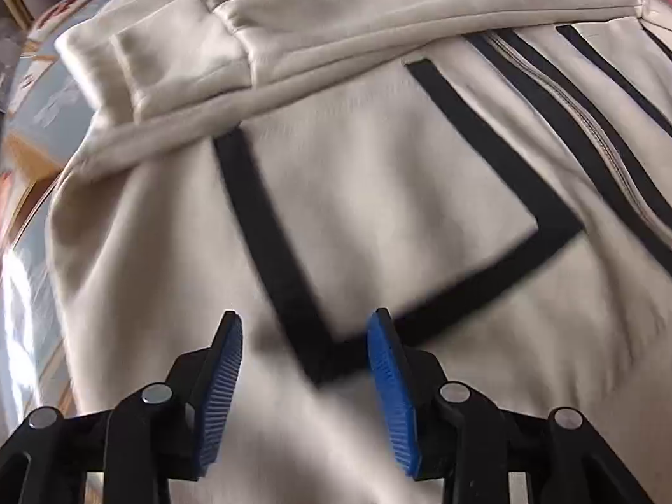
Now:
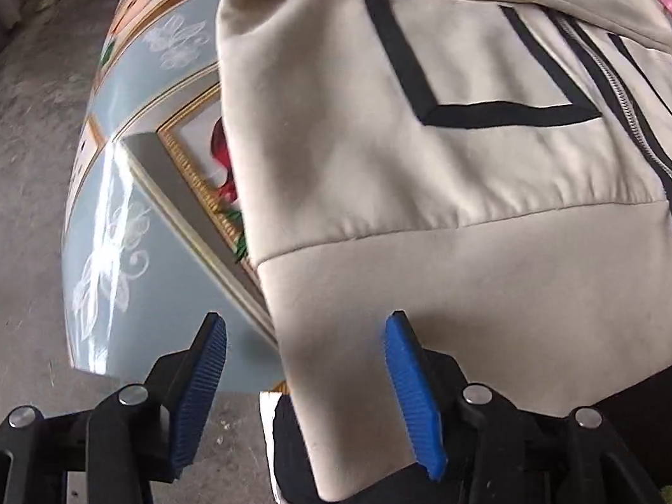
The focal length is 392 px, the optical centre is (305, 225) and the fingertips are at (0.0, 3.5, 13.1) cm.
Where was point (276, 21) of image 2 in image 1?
[111, 247]
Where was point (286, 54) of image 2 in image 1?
[126, 316]
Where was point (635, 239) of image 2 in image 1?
[641, 413]
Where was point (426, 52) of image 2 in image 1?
[307, 232]
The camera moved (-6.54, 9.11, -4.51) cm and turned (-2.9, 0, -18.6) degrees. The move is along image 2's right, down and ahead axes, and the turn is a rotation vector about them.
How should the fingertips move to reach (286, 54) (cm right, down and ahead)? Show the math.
Same point in image 1: (126, 316)
Lens distortion: too large to triangulate
Depth by eye ~ 18.3 cm
Right of the camera ~ -1.0 cm
Down from the camera ~ -8.6 cm
Offset = (right, down, depth) - fingertips = (-1.0, -8.6, 18.3) - (0.0, 3.5, 13.1) = (-1.0, -12.1, 5.2) cm
Between the fingers? no
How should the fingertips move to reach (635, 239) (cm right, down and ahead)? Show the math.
Same point in image 1: (641, 413)
Lens distortion: too large to triangulate
Depth by eye ~ 14.1 cm
Right of the camera ~ 16.1 cm
Down from the camera ~ 0.7 cm
Offset = (right, down, depth) - fingertips = (16.1, 0.7, 14.1) - (0.0, 3.5, 13.1) = (16.1, -2.8, 1.0) cm
Between the fingers? no
